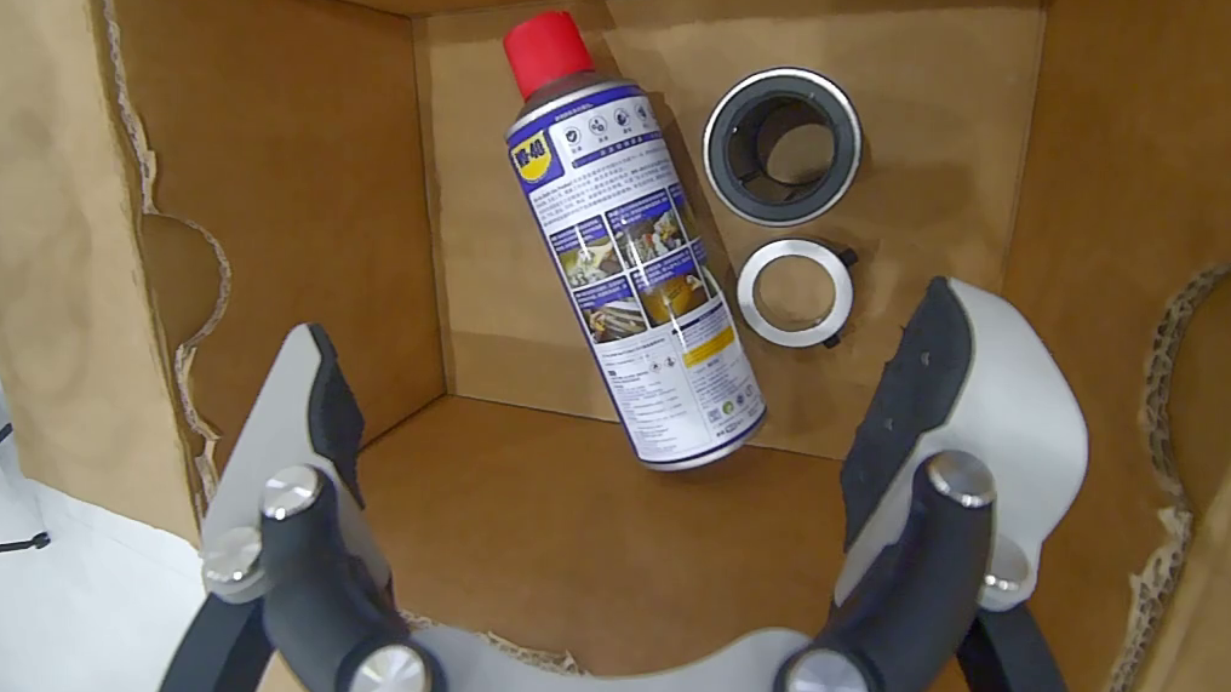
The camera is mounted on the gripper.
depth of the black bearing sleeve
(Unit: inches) approximately 10.1 inches
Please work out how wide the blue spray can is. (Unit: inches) approximately 2.3 inches
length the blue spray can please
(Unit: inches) approximately 7.7 inches
